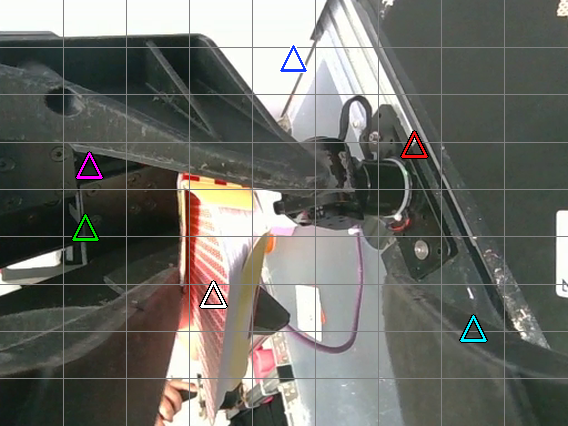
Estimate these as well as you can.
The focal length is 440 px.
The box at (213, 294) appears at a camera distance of five inches.
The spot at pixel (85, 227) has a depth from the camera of seven inches.
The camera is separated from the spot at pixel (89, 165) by seven inches.
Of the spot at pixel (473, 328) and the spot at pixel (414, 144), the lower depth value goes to the spot at pixel (473, 328).
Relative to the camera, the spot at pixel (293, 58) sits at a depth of twenty-eight inches.
